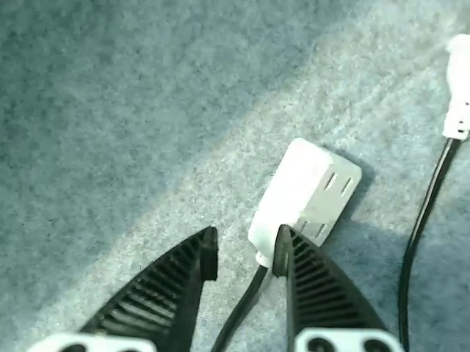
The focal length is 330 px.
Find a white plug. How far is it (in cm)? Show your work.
Location: (313, 182)
Edges: (265, 192), (333, 227)
Size in pixels = √((333 - 265)² + (227 - 192)²) = 76 px
Actual size ≈ 3.4 cm
Distance from the camera = focal length × actual size / size in pixels = 330 × 3.4 / 76 = 14.8 cm
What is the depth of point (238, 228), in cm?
16.2
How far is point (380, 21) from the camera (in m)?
0.14
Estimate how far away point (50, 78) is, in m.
0.17
